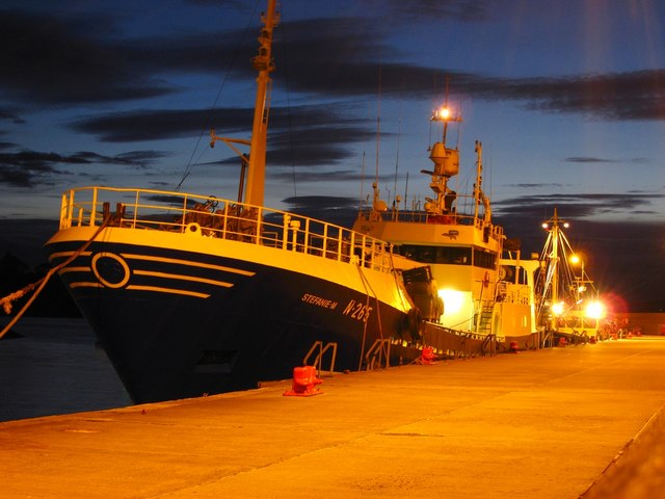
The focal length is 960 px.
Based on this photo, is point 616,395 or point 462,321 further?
point 462,321

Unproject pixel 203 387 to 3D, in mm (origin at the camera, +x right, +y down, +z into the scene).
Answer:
(-2363, 2515, 17562)

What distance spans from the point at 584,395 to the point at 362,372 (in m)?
5.62

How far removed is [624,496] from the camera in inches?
122

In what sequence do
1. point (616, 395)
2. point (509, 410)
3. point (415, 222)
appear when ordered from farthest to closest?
point (415, 222), point (616, 395), point (509, 410)

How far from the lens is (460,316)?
33.1 metres

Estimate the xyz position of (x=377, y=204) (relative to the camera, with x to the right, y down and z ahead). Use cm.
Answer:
(156, -156, 3328)

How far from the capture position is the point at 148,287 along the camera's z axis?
53.7 ft

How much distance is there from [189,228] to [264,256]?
1647 mm

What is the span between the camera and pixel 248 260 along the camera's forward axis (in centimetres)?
1750

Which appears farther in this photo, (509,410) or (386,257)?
(386,257)

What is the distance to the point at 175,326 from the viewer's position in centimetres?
1677

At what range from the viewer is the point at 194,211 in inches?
647

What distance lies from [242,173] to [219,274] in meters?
9.31

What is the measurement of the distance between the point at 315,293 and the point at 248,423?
7873 mm

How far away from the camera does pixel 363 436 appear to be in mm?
10664

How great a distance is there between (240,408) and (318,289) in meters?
6.29

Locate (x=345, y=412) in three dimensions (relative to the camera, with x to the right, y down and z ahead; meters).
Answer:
(0.18, 2.23, 13.16)

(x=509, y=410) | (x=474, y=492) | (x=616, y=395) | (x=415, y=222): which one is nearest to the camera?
(x=474, y=492)

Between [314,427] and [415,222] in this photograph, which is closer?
[314,427]

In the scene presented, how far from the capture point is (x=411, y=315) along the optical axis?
24906 millimetres

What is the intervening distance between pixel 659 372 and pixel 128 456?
17756 mm

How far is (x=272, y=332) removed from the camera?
18547 mm
